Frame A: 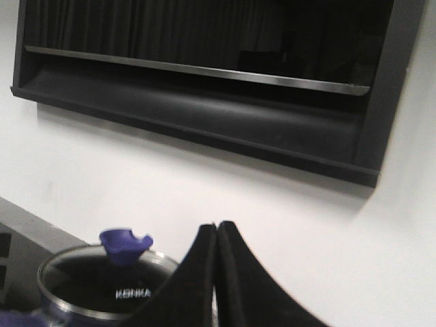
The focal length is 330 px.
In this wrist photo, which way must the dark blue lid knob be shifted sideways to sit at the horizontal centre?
right
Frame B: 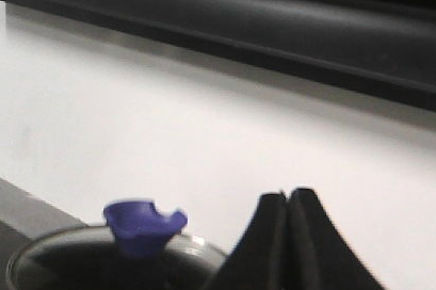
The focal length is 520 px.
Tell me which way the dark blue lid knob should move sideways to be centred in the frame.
right
